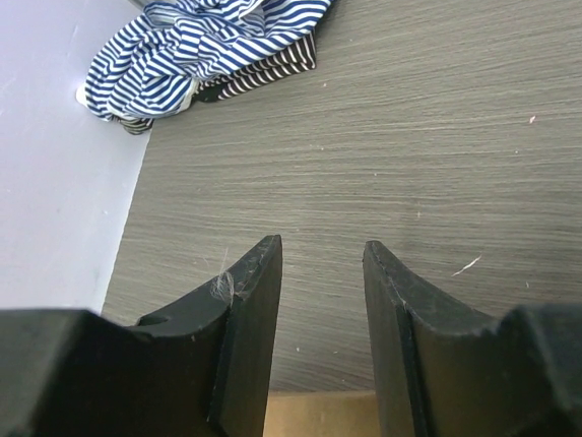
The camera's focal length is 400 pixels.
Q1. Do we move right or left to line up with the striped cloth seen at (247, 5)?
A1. left

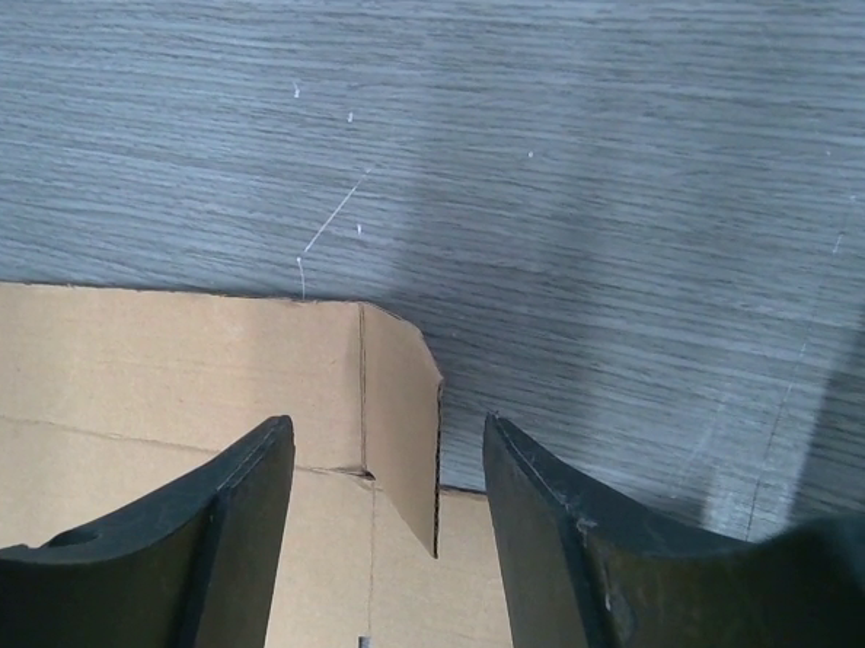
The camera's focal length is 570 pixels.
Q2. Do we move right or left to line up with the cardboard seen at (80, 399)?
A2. left

